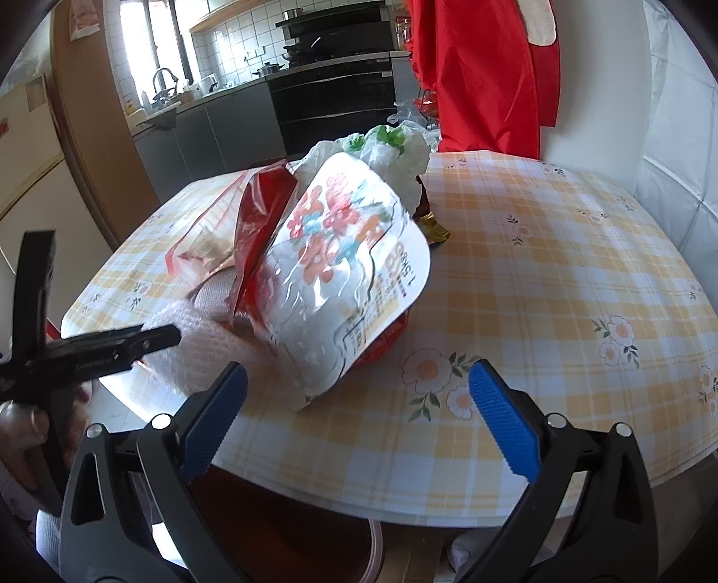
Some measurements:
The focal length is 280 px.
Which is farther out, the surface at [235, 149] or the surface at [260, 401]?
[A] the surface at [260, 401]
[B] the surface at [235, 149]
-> [B]
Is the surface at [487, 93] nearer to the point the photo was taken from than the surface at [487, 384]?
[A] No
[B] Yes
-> [A]
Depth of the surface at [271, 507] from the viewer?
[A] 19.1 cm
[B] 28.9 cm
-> [B]
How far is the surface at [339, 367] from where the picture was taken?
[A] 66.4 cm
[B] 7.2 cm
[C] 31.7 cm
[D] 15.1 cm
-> [D]
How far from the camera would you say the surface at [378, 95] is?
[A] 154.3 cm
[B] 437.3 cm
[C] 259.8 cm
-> [A]
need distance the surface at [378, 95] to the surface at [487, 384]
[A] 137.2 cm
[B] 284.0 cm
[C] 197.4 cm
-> [C]
